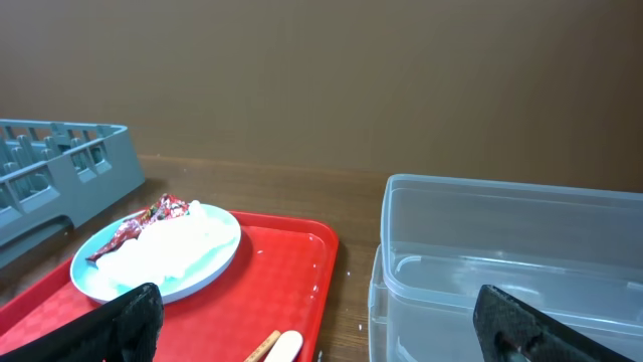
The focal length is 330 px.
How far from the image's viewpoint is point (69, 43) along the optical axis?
25.20 inches

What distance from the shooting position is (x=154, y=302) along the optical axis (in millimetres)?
91

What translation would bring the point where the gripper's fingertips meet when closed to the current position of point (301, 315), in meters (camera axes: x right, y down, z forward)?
(-0.016, 0.098, 0.225)

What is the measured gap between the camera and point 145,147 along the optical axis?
70.9cm

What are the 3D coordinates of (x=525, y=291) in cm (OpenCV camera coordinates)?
(22.1, 11.8, 34.5)

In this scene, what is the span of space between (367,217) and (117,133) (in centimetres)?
42.2

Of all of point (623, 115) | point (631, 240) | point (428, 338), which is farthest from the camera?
point (623, 115)

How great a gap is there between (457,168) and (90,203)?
23.84 inches

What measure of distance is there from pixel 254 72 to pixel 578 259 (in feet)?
1.804

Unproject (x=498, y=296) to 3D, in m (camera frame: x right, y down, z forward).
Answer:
(0.047, 0.030, 0.084)

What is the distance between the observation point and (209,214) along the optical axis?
45.8cm

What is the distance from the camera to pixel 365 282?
36.4 centimetres

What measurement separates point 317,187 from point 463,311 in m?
0.381

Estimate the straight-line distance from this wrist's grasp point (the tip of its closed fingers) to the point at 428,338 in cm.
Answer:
19.3

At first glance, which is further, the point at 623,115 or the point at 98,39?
the point at 98,39

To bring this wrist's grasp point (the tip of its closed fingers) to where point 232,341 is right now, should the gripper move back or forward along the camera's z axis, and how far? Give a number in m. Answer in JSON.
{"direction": "forward", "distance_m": 0.198}

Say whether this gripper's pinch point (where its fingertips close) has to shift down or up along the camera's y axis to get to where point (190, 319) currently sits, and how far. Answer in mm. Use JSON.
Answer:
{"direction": "down", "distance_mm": 100}

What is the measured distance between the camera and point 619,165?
1.767 feet

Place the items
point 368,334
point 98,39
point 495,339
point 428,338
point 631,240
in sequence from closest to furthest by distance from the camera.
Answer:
point 495,339 < point 428,338 < point 368,334 < point 631,240 < point 98,39

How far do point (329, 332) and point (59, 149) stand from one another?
0.604m

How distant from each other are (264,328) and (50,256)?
0.303 meters

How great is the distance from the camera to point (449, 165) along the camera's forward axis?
59.5 centimetres

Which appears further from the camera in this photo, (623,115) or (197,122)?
(197,122)

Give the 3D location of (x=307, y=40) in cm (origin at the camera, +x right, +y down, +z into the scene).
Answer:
(-1.8, -23.7, 55.4)

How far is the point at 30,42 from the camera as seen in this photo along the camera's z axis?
25.85 inches

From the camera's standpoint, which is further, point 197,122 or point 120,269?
point 197,122

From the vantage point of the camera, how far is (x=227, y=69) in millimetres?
601
